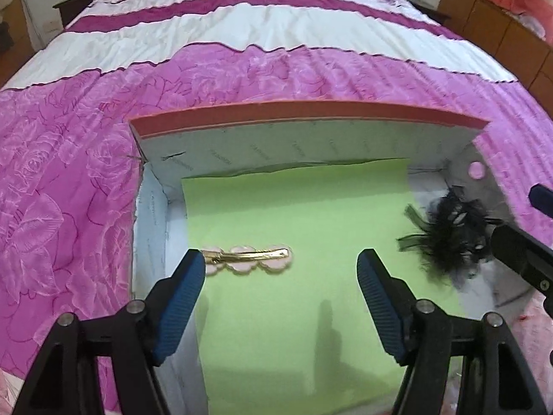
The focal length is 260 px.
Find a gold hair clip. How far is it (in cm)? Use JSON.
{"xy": [241, 259], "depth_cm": 16.3}
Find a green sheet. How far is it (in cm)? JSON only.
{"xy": [290, 344], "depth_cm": 14.1}
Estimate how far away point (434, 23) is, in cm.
80.6
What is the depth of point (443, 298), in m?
0.163
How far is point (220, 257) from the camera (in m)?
0.162
